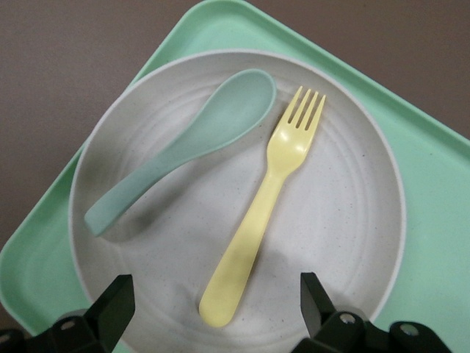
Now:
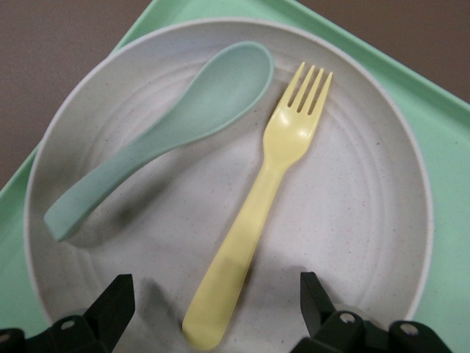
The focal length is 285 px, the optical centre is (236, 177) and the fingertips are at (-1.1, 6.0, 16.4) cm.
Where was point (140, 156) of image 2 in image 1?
[165, 166]
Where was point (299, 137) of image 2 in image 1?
[297, 150]
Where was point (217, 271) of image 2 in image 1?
[227, 263]
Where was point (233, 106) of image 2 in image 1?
[241, 122]
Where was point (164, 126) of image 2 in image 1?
[183, 140]
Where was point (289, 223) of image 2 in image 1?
[289, 222]
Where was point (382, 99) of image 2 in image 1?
[366, 119]
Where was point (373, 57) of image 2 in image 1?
[362, 82]
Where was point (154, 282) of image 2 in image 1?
[175, 271]
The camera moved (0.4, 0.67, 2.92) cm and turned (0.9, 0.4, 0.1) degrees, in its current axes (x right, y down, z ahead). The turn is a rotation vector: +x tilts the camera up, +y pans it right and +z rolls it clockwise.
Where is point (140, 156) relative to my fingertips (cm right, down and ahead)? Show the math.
Same point in image 1: (165, 166)
Lens distortion: small
Corrected for the turn = (165, 166) rotated by (-0.9, -0.4, -0.1) degrees = (163, 171)
Disparity in x = 163 − 140 = 23 px
Pixels from centre = 163 − 236 = -73 px
Depth = (focal length × move right − pixels from centre × move ahead) / disparity = (285 × 0.4 − (-73) × 2.92) / 23 = (114 − (-213.16)) / 23 = 327.16 / 23 = 14.2 cm
Right of the camera = (x − centre x) × depth / focal length = (140 − 236) × 14.2 / 285 = -4.8 cm
Down from the camera = (y − centre y) × depth / focal length = (156 − 177) × 14.2 / 285 = -1.0 cm
Offset = (right, down, depth) − fingertips = (-4.8, -1.0, 14.2) − (-1.1, 6.0, 16.4) = (-3.7, -7.0, -2.2) cm
Between the fingers? no
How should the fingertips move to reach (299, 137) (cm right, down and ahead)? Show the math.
Same point in image 1: (297, 150)
Lens distortion: small
Corrected for the turn = (297, 150) rotated by (-0.9, -0.4, -0.1) degrees = (295, 154)
Disparity in y = 154 − 137 = 17 px
Pixels from centre = 154 − 177 = -23 px
Depth = (focal length × move down − pixels from centre × move ahead) / disparity = (285 × 0.67 − (-23) × 2.92) / 17 = (190.95 − (-67.16)) / 17 = 258.11 / 17 = 15.2 cm
Right of the camera = (x − centre x) × depth / focal length = (299 − 236) × 15.2 / 285 = 3.4 cm
Down from the camera = (y − centre y) × depth / focal length = (137 − 177) × 15.2 / 285 = -2.1 cm
Offset = (right, down, depth) − fingertips = (3.4, -2.1, 15.2) − (-1.1, 6.0, 16.4) = (4.5, -8.1, -1.2) cm
Between the fingers? no
